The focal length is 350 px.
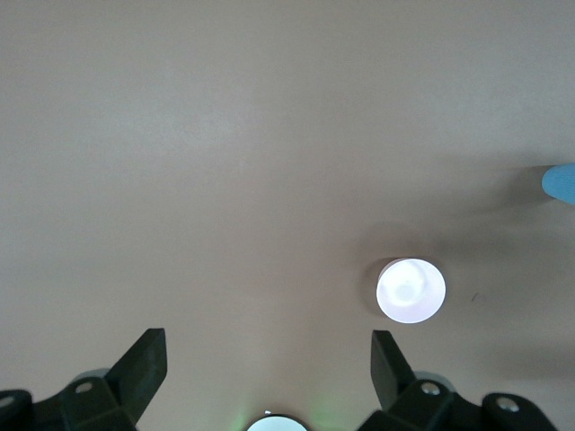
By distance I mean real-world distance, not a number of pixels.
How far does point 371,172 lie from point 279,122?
182 mm

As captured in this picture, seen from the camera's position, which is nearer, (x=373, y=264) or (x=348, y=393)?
(x=373, y=264)

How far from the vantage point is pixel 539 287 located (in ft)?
2.088

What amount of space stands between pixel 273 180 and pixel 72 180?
371 mm

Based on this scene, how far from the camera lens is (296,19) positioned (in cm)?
56.8

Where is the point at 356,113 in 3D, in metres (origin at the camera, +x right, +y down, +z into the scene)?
(0.112, -0.180, 0.593)

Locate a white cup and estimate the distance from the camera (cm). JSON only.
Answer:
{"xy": [411, 290], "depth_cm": 64.9}

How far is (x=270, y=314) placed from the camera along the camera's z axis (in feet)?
2.189

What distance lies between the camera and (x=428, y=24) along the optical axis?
0.562 metres

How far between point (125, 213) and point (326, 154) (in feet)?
1.259

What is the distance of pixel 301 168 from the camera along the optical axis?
61.4 centimetres

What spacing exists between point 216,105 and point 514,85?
0.502m

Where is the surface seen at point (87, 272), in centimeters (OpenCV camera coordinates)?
(-39.1, 10.3, 66.7)

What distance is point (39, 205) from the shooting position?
64.6 cm

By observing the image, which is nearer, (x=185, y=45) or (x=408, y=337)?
(x=185, y=45)

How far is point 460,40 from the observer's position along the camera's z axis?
56.5 cm

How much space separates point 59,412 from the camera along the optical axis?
10.0cm
